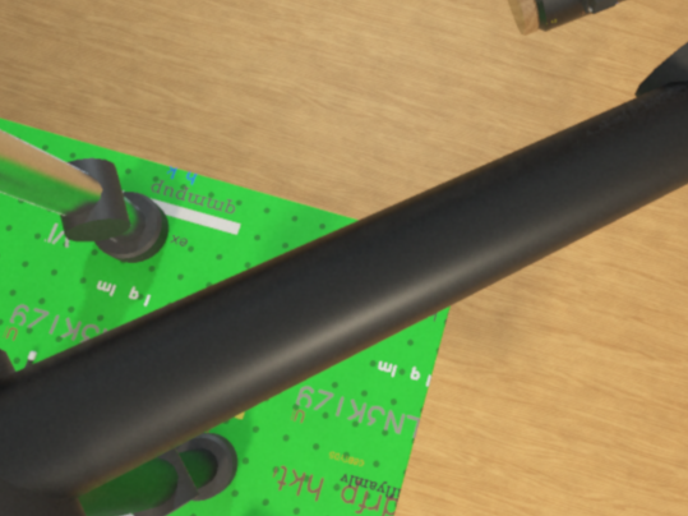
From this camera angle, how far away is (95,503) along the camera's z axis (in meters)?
0.300

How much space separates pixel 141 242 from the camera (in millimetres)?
801

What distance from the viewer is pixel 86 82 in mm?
1741

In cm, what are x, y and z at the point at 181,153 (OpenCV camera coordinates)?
(-40.6, -26.5, 168.2)

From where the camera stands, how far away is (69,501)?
7.75 inches

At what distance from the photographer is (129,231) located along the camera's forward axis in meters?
0.776

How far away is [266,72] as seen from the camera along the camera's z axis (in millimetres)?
1718

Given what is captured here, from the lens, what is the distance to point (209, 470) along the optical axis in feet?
2.314

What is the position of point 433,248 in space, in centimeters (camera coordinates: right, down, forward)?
(3.0, -0.3, 21.0)

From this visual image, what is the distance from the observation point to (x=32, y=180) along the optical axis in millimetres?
599

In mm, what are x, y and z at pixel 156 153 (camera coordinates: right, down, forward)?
(-469, -264, 1686)

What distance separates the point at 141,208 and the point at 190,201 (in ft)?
0.206

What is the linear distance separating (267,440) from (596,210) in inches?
24.51

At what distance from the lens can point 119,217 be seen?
0.697m

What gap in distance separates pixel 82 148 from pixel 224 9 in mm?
1040
